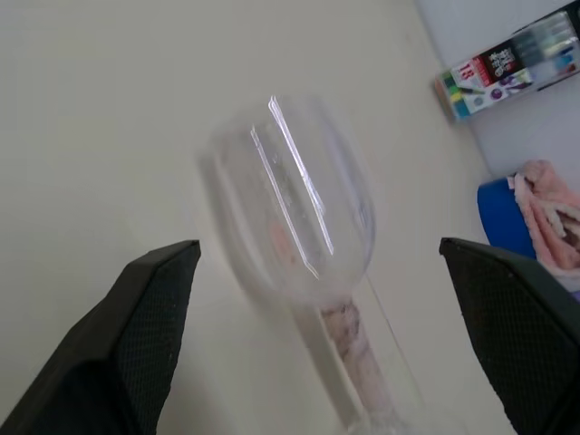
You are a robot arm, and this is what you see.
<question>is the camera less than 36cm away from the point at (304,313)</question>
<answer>yes</answer>
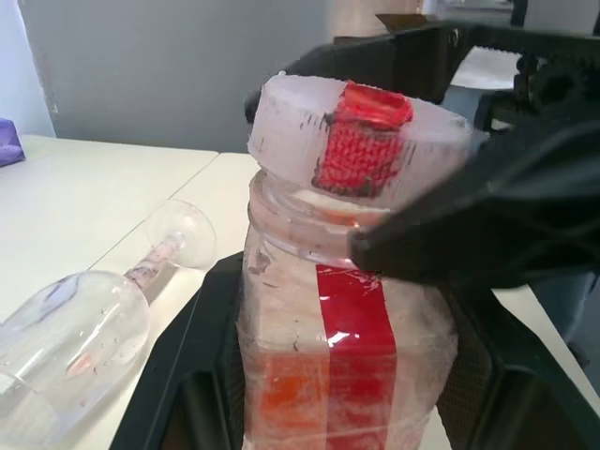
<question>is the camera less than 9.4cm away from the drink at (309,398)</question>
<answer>yes</answer>
